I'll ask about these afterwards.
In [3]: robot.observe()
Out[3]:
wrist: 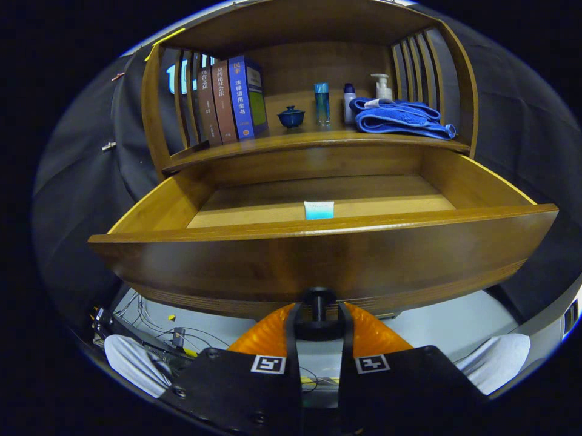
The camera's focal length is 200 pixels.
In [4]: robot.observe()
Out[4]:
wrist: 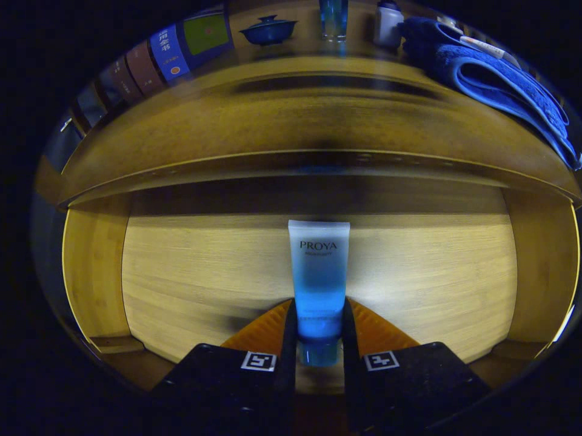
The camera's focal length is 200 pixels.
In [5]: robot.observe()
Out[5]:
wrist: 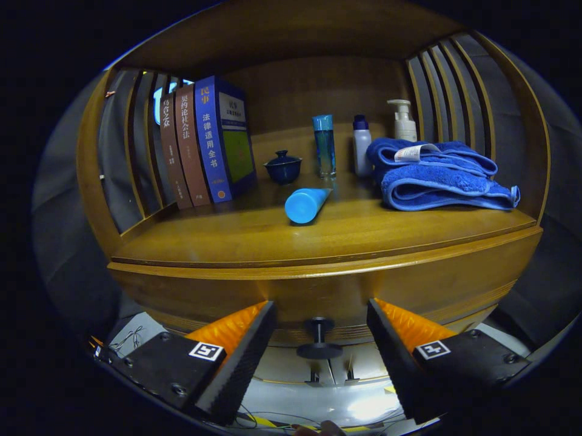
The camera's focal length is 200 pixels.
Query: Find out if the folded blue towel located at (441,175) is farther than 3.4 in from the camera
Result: yes
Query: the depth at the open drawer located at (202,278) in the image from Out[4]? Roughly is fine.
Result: 6 in
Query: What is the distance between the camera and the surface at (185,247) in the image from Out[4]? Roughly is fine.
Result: 6 in
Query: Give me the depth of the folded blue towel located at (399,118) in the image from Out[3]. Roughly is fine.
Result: 10 in
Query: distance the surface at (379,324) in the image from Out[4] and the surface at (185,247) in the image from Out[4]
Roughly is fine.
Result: 6 in
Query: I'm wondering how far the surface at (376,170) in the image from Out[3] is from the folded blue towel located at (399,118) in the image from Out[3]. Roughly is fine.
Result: 6 in
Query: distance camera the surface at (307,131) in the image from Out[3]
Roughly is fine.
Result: 15 in
